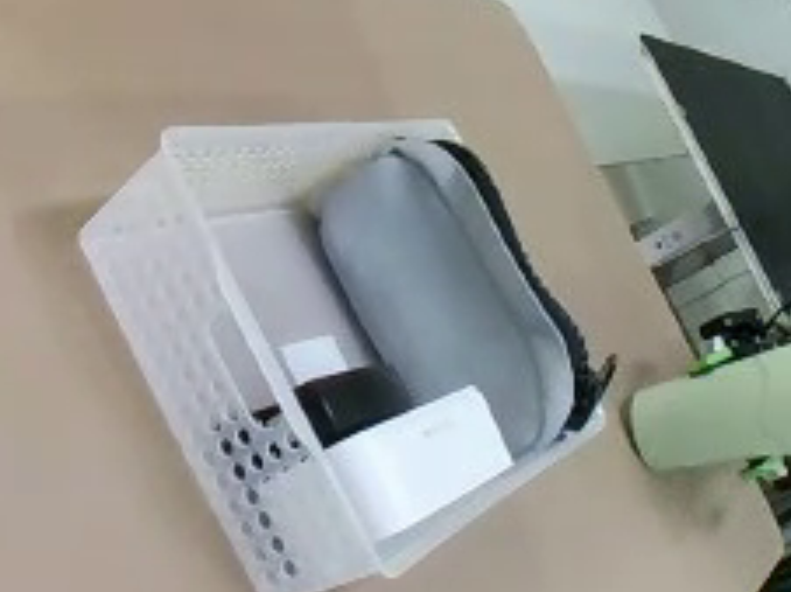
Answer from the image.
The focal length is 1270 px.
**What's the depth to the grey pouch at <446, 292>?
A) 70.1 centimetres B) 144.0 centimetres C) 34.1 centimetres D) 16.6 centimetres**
A

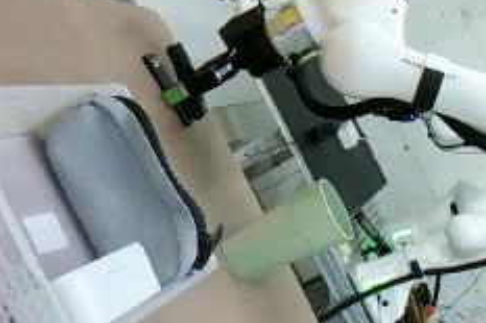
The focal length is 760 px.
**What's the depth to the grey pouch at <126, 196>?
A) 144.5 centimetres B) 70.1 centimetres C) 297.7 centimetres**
B

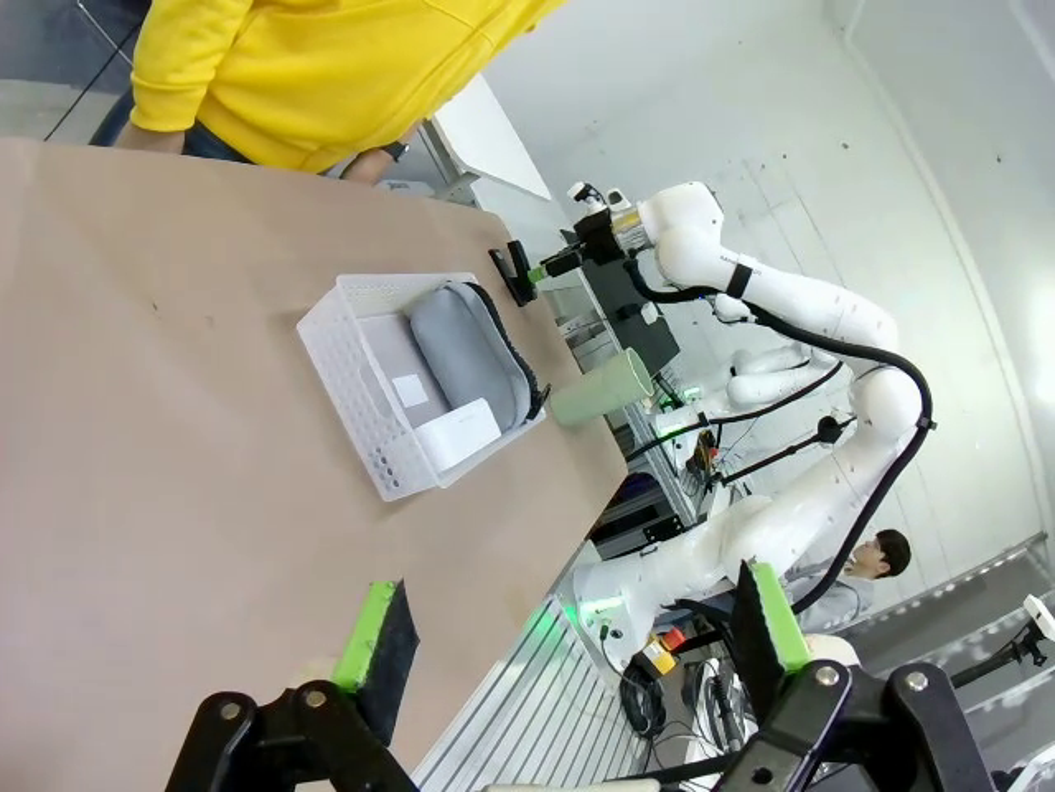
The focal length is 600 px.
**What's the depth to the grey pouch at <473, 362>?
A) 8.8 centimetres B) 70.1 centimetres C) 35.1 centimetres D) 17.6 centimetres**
B

